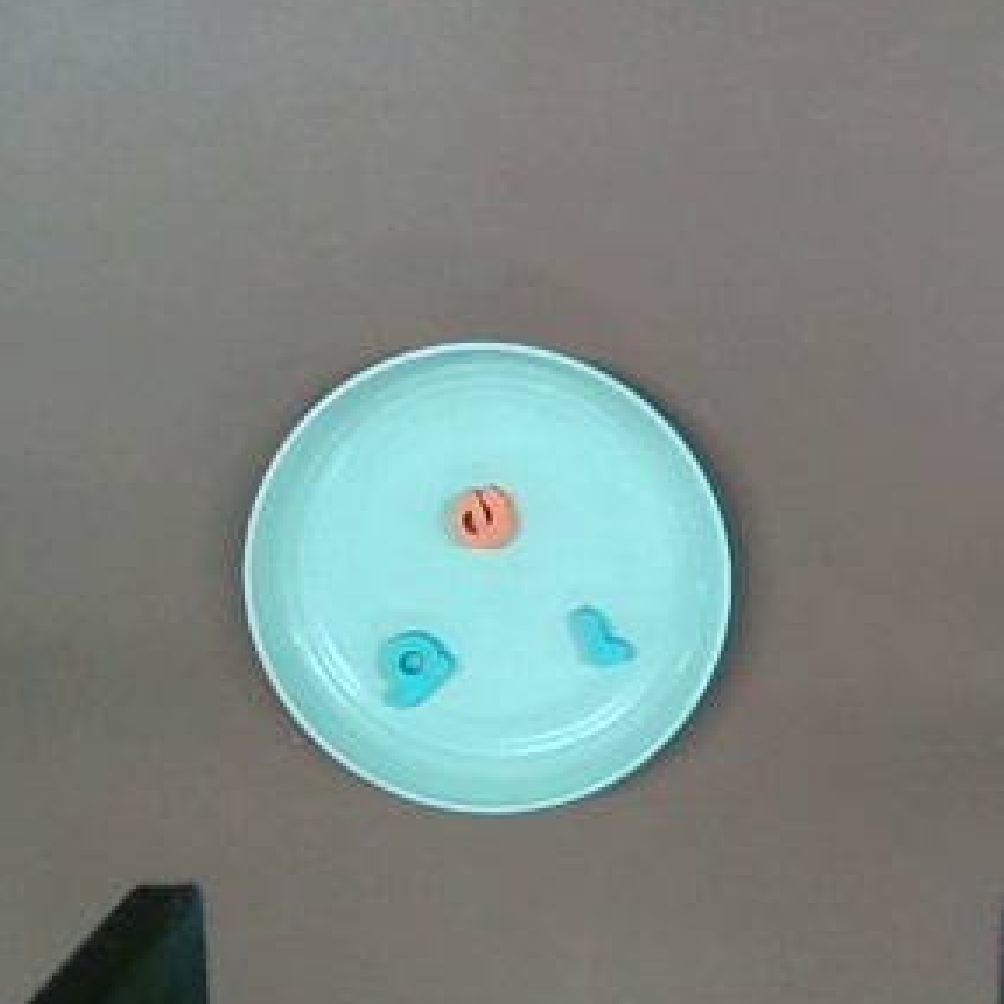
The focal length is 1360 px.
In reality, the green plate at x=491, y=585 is 0.197 m wide.
